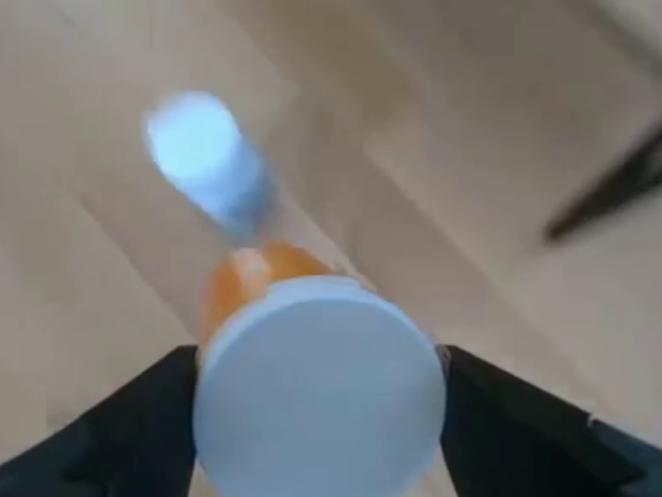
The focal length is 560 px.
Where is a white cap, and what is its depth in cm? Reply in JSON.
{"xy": [219, 423], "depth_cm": 9.4}
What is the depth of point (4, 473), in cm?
6.0
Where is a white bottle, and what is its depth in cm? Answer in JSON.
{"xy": [207, 153], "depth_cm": 23.2}
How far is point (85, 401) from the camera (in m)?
0.31
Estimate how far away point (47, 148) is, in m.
0.34
